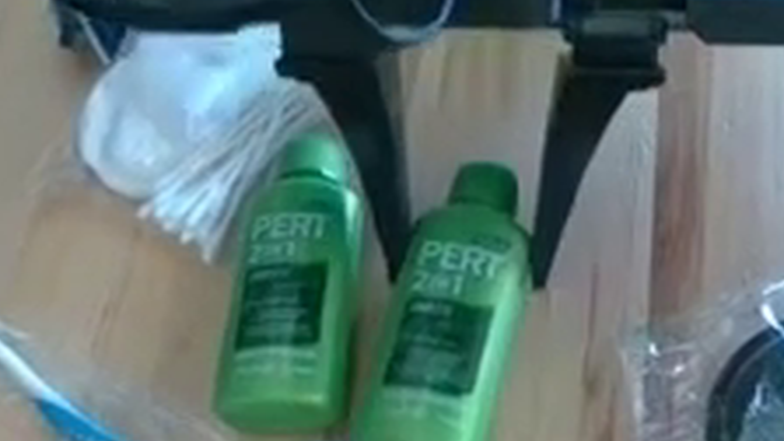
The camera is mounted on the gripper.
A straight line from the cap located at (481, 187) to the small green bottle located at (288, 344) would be 3.1 inches long.
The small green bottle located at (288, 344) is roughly 1.4 inches across.
